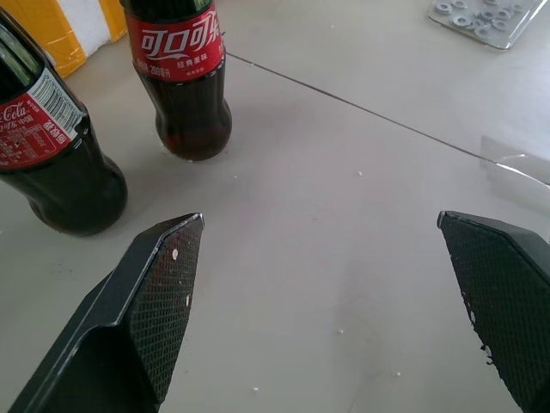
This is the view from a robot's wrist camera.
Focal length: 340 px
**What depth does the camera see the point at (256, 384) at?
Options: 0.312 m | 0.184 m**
0.184 m

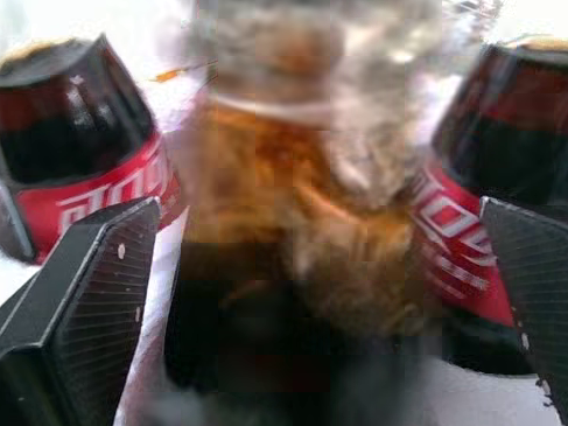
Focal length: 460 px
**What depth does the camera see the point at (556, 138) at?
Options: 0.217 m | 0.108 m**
0.108 m

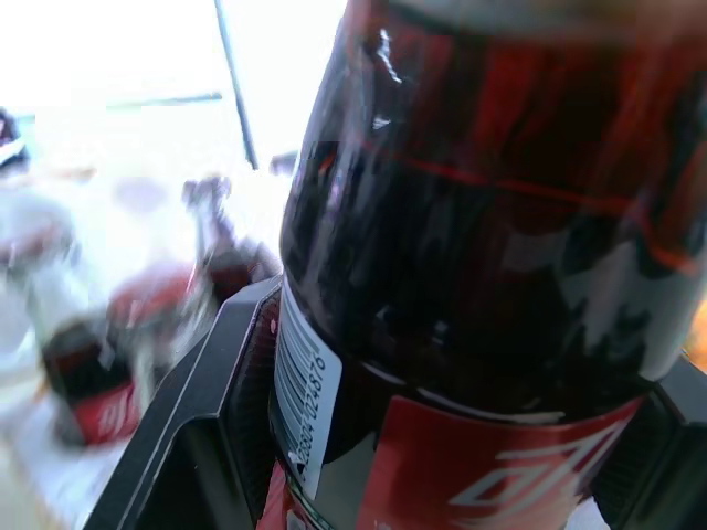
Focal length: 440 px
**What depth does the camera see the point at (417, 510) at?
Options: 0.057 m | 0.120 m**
0.057 m

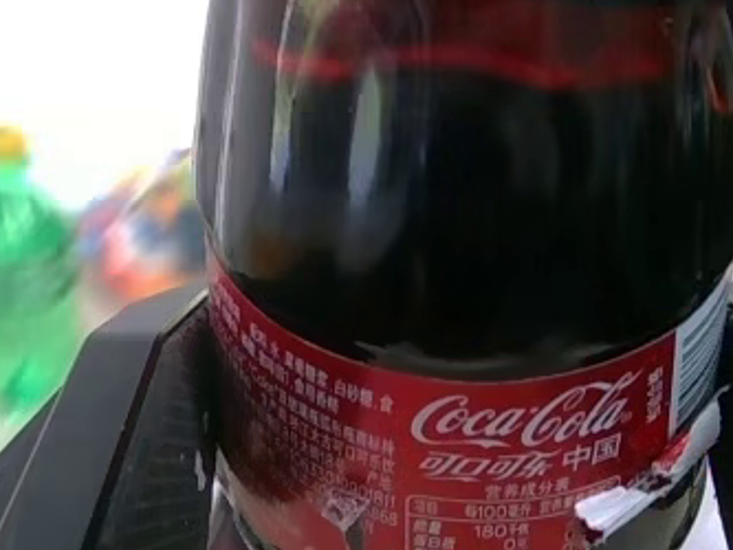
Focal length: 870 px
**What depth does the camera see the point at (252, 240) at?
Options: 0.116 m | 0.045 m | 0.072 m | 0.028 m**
0.072 m

